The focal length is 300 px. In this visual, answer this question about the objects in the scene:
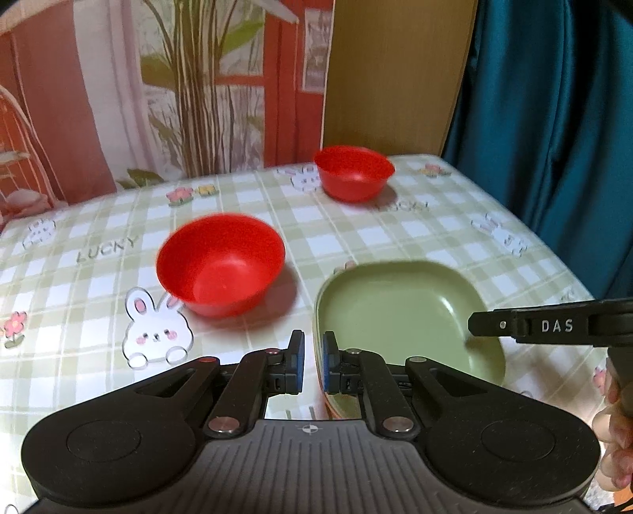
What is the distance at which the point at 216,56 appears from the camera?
0.340 metres

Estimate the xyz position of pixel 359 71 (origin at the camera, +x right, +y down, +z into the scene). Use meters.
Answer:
(0.088, -0.347, 0.439)

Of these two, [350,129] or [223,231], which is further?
[350,129]

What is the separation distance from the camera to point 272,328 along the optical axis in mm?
260

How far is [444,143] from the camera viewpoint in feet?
1.946

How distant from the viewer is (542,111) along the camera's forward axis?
38.5 cm

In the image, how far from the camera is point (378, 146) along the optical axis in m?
0.570

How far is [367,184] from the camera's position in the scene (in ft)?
1.204

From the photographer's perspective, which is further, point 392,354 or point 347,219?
point 347,219

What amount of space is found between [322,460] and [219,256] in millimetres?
273

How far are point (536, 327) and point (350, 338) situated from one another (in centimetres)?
12.4

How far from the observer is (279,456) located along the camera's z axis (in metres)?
0.050

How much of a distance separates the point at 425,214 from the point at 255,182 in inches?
10.21

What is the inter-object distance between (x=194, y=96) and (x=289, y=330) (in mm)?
379

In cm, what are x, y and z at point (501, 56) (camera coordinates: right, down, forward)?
(37.8, -41.5, 37.9)

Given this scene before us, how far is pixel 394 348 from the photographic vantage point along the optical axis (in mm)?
190

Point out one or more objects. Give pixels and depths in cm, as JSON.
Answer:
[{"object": "green plate", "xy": [400, 312], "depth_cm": 20.6}]

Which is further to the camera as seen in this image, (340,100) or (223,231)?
(340,100)
